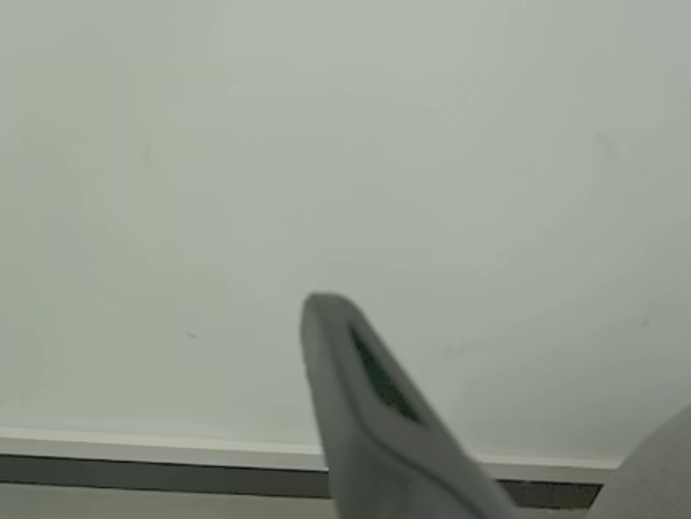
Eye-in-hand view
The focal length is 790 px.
Pick the farther one: the point at (289, 421) or the point at (451, 21).
=> the point at (289, 421)
Is the point at (190, 287) more than 50 cm from where the picture was taken? Yes or no?
=> yes
Is the point at (121, 500) set back farther from the camera than the point at (504, 389)? Yes or no?
=> no
Determine whether the point at (504, 60) or the point at (500, 403) is closer to the camera.
=> The closer one is the point at (504, 60).
In three-dimensional space, how far apart are the point at (504, 60) and the point at (500, 403), in cm?
=> ~38.2 cm
Next, the distance between the point at (190, 287) and the point at (121, 500). [cm]
=> It comes to 25.4 cm.
